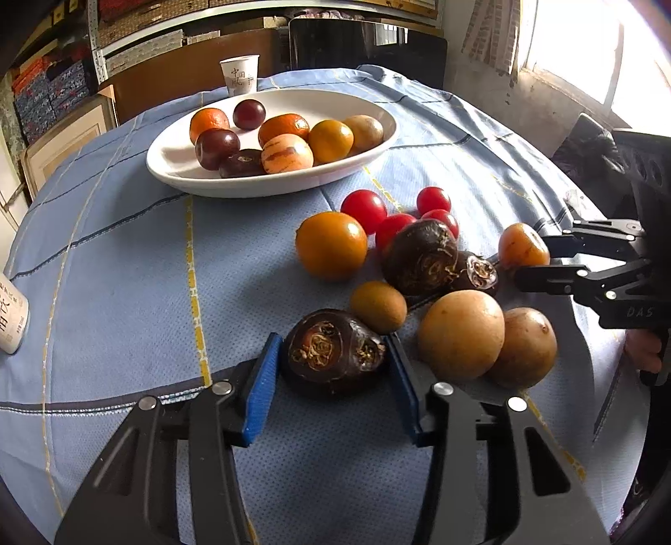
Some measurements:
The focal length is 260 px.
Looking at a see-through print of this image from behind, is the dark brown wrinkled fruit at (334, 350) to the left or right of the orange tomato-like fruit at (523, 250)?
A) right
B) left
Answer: A
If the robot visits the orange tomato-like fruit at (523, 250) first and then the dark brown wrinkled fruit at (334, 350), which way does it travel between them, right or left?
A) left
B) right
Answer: A
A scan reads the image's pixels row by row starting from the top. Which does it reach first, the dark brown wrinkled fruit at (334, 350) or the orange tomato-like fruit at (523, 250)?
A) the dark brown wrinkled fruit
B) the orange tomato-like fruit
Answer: B
